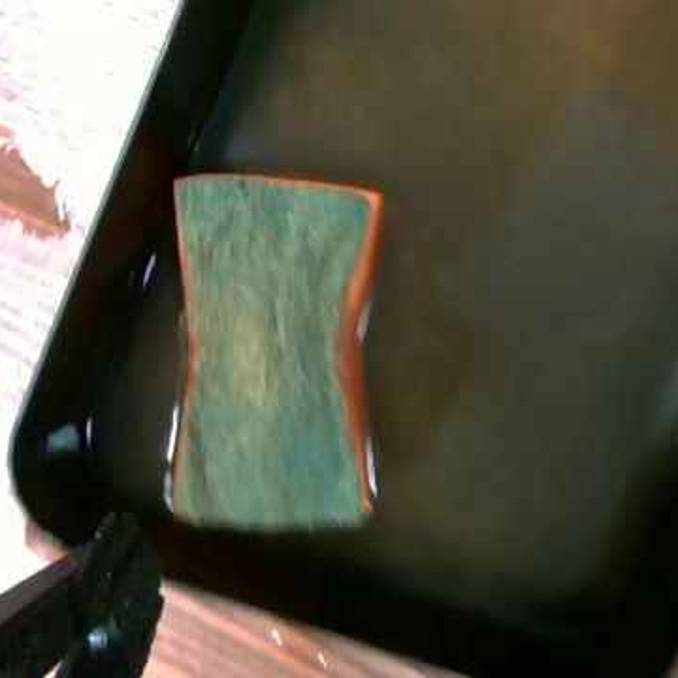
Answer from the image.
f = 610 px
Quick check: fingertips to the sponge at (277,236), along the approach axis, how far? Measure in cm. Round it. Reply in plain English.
That'd be 8 cm.

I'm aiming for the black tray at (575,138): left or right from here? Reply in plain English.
That's right.

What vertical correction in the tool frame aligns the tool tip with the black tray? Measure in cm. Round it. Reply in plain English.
5 cm up relative to the gripper axis.

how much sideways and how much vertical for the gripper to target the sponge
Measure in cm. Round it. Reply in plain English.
Move 3 cm left and 3 cm up to align with the sponge.

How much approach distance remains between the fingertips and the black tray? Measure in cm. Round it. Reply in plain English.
12 cm forward.

